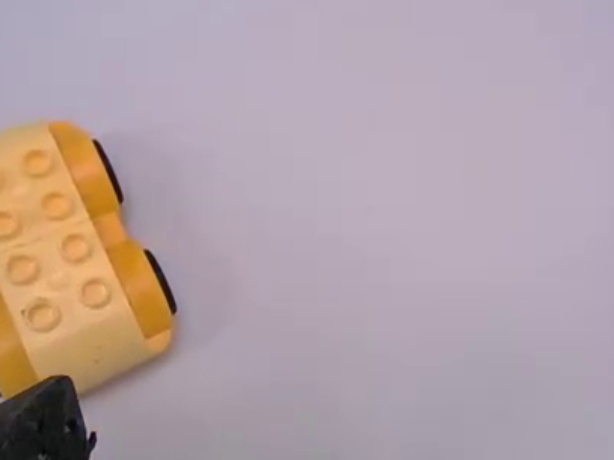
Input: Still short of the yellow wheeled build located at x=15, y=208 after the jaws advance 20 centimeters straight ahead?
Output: No
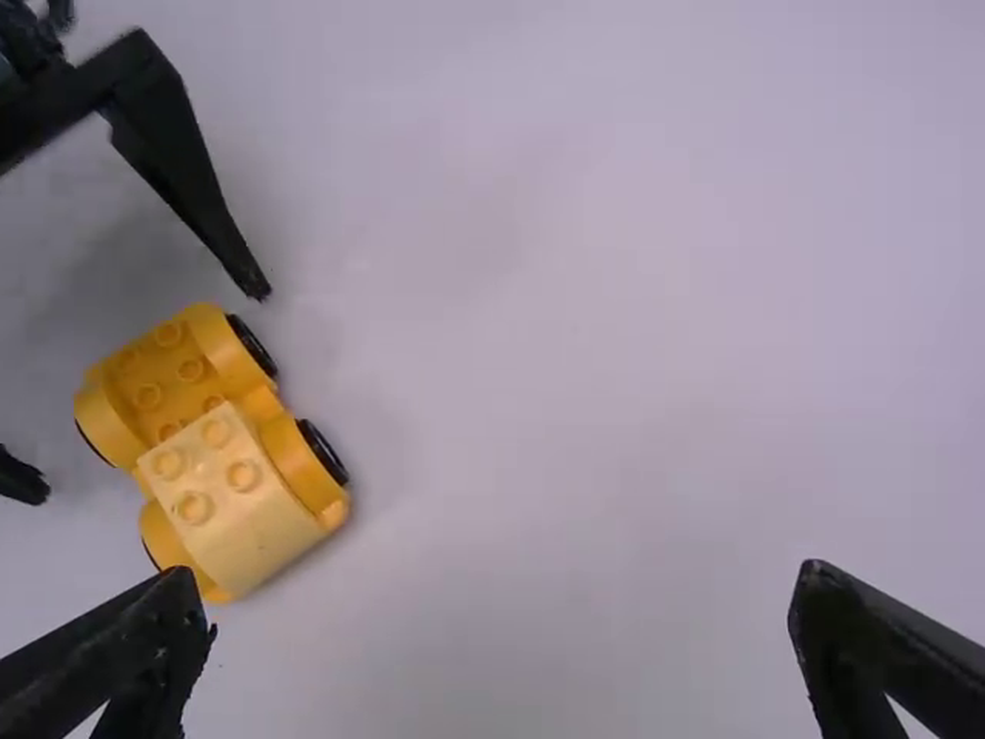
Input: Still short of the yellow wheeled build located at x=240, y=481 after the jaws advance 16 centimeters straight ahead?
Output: No
